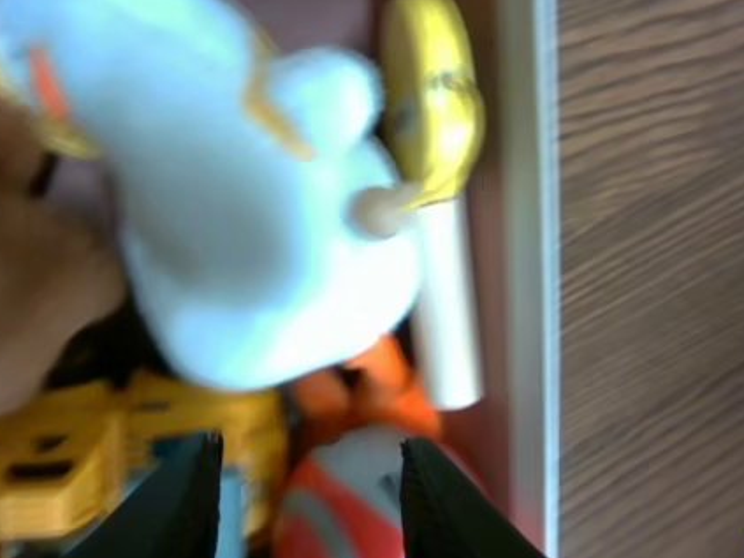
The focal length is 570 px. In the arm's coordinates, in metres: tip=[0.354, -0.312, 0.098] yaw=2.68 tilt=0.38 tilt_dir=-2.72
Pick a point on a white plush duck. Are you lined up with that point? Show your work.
White plush duck: at (269, 238)
Going straight down, the gripper lands at: (269, 369)
Offset right in the picture ≈ 0.000 m
Offset up in the picture ≈ 0.031 m
Picture right, in the arm's axes = (cos(yaw), sin(yaw)) = (cos(2.68), sin(2.68)) = (-0.895, 0.445)
Picture up, in the arm's axes = (-sin(yaw), cos(yaw)) = (-0.445, -0.895)
Move = offset right × picture right + offset up × picture up = 0.000 × (-0.895, 0.445) + 0.031 × (-0.445, -0.895) = (-0.014, -0.028) m
Target = tip + move = (0.354, -0.312) + (-0.014, -0.028) = (0.340, -0.340) m
Length of the move = √((-0.014)² + (-0.028)²) = 0.031 m
Lined up (within 0.02 m)? 0.031 ≥ 0.02, so no
